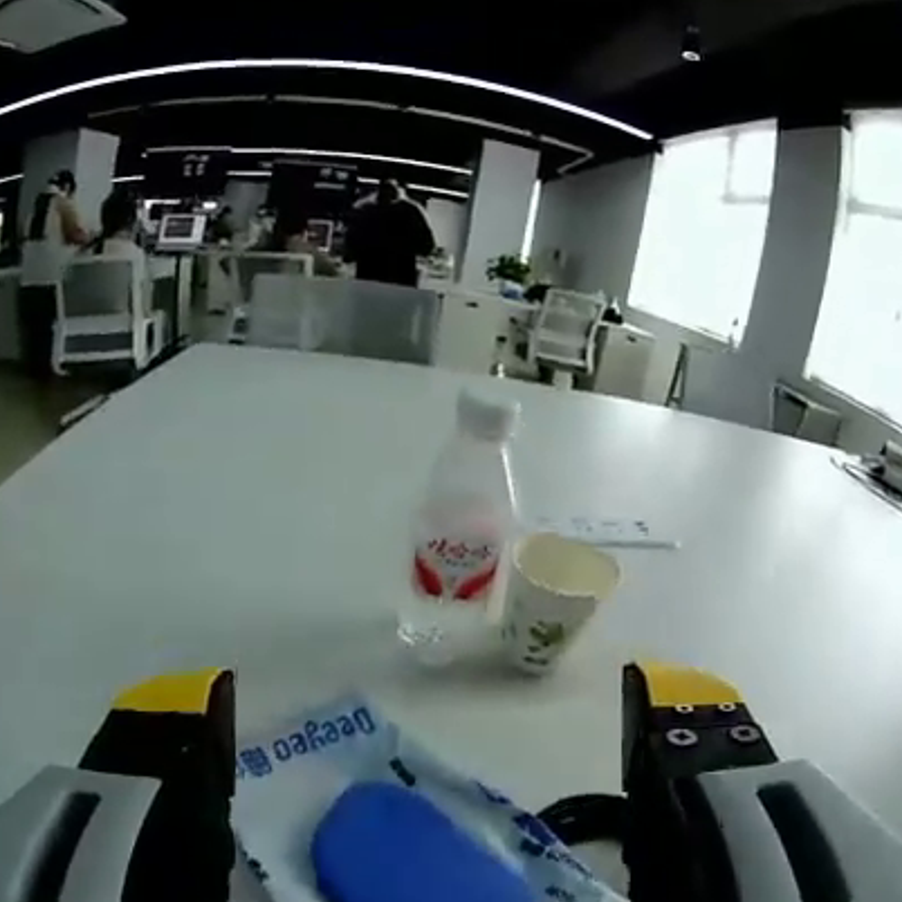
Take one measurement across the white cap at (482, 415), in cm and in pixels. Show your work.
Actual size ≈ 2.9 cm
Opposite edges: (458, 409), (514, 424)
Size in the image = sqrt((514 - 458)^2 + (424 - 409)^2) = 58 px
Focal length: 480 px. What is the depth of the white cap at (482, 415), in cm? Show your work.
Depth = focal length * actual size / size in the image = 480 * 2.9 / 58 = 24.0 cm
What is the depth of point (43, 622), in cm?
23.6
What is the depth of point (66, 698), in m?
0.195
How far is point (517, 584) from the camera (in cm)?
27.2
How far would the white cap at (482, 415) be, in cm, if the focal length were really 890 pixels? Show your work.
Depth = focal length * actual size / size in the image = 890 * 2.9 / 58 = 44.5 cm
